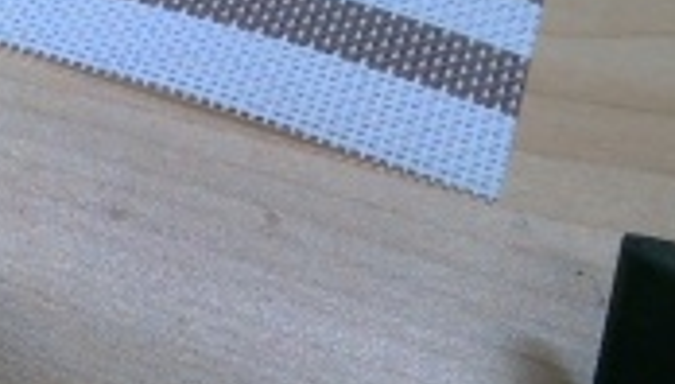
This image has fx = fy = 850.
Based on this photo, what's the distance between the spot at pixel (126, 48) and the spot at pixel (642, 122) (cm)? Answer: A straight line from the spot at pixel (126, 48) to the spot at pixel (642, 122) would be 7.6 cm long.
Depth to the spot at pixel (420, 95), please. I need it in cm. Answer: The spot at pixel (420, 95) lies at roughly 12.8 cm from the camera.
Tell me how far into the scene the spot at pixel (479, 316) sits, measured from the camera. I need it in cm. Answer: Relative to the camera, the spot at pixel (479, 316) sits at a depth of 11.2 cm.
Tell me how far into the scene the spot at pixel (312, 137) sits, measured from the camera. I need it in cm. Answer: From where the picture was taken, the spot at pixel (312, 137) is about 12.1 cm away.
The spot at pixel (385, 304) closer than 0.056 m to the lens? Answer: no
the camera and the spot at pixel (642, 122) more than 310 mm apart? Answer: no
